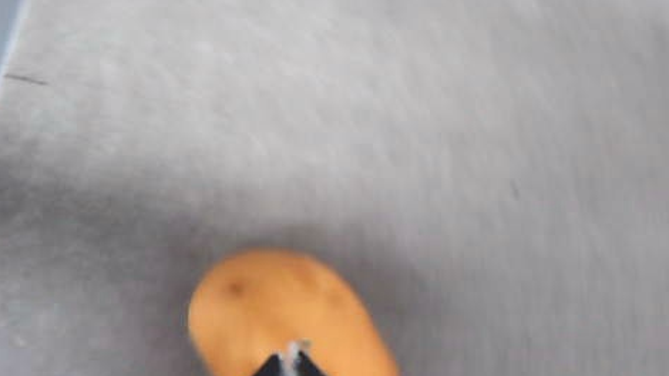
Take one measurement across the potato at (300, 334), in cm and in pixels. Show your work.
Actual size ≈ 7.5 cm
Edges: (189, 309), (391, 355)
Apparent size = √((391 − 189)² + (355 − 309)²) = 207 px
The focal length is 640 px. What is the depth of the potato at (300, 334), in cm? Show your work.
Depth = focal length × actual size / apparent size = 640 × 7.5 / 207 = 23.2 cm
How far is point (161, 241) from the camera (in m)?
0.275
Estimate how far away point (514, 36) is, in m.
0.342
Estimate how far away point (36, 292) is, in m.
0.260
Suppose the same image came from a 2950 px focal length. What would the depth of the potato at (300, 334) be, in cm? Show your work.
Depth = focal length × actual size / apparent size = 2950 × 7.5 / 207 = 106.9 cm
